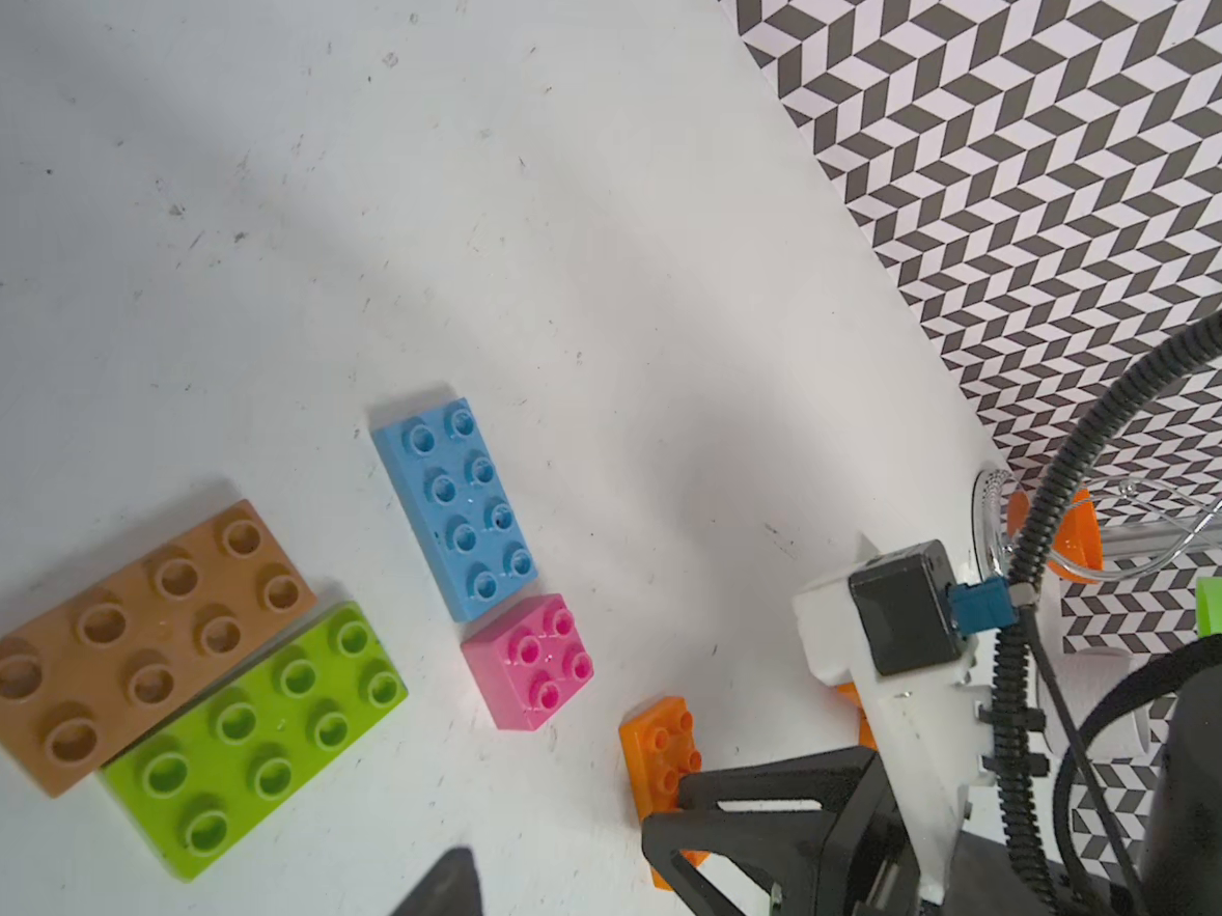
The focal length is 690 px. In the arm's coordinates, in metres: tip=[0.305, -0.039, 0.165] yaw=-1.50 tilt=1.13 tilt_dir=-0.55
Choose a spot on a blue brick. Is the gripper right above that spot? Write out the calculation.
Blue brick: pixel (438, 460)
Spot straight below the gripper: (251, 795)
Error right in the picture ≈ 0.040 m
Error up in the picture ≈ 0.094 m
Picture right, in the arm's axes = (cos(yaw), sin(yaw)) = (cos(-1.50), sin(-1.50)) = (0.071, -0.997)
Picture up, in the arm's axes = (-sin(yaw), cos(yaw)) = (0.997, 0.071)
Move = error right · picture right + error up · picture up = 0.040 · (0.071, -0.997) + 0.094 · (0.997, 0.071) = (0.097, -0.033) m
Target = tip + move = (0.305, -0.039) + (0.097, -0.033) = (0.402, -0.072) m
Distance to move = √(0.097² + (-0.033)²) = 0.102 m
Lined up (within 0.02 m)? 0.102 ≥ 0.02, so no
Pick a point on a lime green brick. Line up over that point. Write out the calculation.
Lime green brick: pixel (244, 749)
Spot straight below the gripper: (251, 795)
Error right in the picture ≈ -0.003 m
Error up in the picture ≈ 0.010 m
Picture right, in the arm's axes = (cos(yaw), sin(yaw)) = (cos(-1.50), sin(-1.50)) = (0.071, -0.997)
Picture up, in the arm's axes = (-sin(yaw), cos(yaw)) = (0.997, 0.071)
Move = error right · picture right + error up · picture up = -0.003 · (0.071, -0.997) + 0.010 · (0.997, 0.071) = (0.010, 0.004) m
Target = tip + move = (0.305, -0.039) + (0.010, 0.004) = (0.315, -0.035) m
Distance to move = √(0.010² + 0.004²) = 0.011 m
Lined up already (within 0.02 m)? 0.011 < 0.02, so yes
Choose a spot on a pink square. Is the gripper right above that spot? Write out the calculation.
Pink square: pixel (528, 659)
Spot straight below the gripper: (251, 795)
Error right in the picture ≈ 0.075 m
Error up in the picture ≈ 0.036 m
Picture right, in the arm's axes = (cos(yaw), sin(yaw)) = (cos(-1.50), sin(-1.50)) = (0.071, -0.997)
Picture up, in the arm's axes = (-sin(yaw), cos(yaw)) = (0.997, 0.071)
Move = error right · picture right + error up · picture up = 0.075 · (0.071, -0.997) + 0.036 · (0.997, 0.071) = (0.041, -0.072) m
Target = tip + move = (0.305, -0.039) + (0.041, -0.072) = (0.346, -0.111) m
Distance to move = √(0.041² + (-0.072)²) = 0.083 m
Lined up (within 0.02 m)? 0.083 ≥ 0.02, so no
